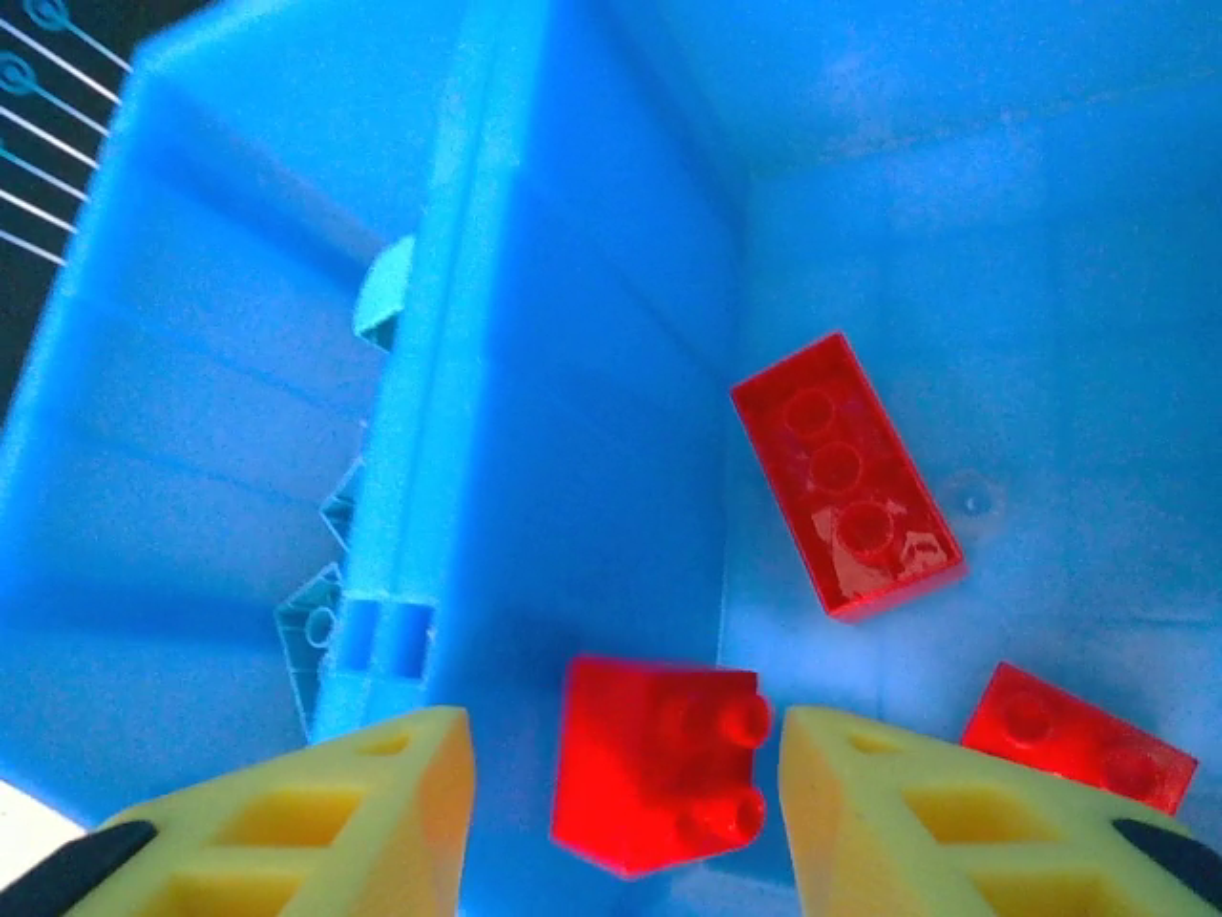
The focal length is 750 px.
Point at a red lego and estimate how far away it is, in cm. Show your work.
Pixel: (871, 533)
Edge pixels: (785, 362), (902, 598)
Size in the image = √((902 - 785)² + (598 - 362)²) = 263 px
True size ≈ 6.4 cm
Depth = focal length · true size / size in the image = 750 · 6.4 / 263 = 18.3 cm
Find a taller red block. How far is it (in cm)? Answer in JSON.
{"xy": [1033, 725], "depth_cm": 13.1}
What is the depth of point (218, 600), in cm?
23.8
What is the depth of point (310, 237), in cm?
27.5
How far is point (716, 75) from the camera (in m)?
0.201
